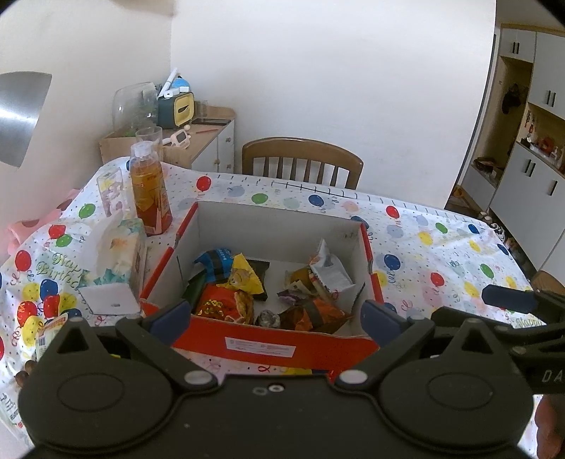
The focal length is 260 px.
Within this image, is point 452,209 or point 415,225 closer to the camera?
point 415,225

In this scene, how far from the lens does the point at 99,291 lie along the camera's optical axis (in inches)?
11.73

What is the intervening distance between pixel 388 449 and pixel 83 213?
656mm

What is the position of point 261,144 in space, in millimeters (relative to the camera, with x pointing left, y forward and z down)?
(57, 891, -339)

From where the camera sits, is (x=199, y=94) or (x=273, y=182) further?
(x=199, y=94)

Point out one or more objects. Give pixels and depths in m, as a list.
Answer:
- balloon tablecloth [441, 254]: 0.530 m
- red cardboard box [268, 344]: 0.273 m
- yellow packet [247, 277]: 0.350 m
- tissue pack [113, 254]: 0.332 m
- orange drink bottle [150, 197]: 0.440 m
- white wrapper [330, 272]: 0.400 m

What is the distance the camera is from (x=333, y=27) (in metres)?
0.85

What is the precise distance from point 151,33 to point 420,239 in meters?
1.23

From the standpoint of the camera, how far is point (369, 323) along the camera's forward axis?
0.12 metres

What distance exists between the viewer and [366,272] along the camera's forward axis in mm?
344

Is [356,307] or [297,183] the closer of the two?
[356,307]

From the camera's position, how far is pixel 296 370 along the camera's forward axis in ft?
1.03

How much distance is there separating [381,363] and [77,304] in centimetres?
44.5

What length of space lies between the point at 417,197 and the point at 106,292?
1498mm

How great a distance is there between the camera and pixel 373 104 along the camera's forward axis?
1.06m

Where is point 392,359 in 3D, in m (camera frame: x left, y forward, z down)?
(-0.033, 0.066, 0.035)

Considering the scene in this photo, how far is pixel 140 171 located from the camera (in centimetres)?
41.0

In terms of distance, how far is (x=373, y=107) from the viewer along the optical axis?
107.5cm
